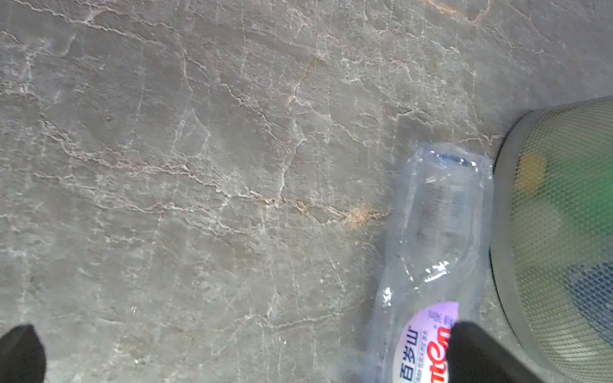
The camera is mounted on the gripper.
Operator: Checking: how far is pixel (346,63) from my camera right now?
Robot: approx. 27.6 cm
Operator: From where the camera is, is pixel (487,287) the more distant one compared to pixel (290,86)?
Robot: yes
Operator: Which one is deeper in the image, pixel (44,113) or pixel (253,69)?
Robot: pixel (253,69)
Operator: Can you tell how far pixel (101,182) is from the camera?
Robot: approx. 18.7 cm
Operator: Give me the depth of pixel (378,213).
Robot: approx. 29.3 cm
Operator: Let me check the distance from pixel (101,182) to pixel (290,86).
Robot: approx. 12.4 cm
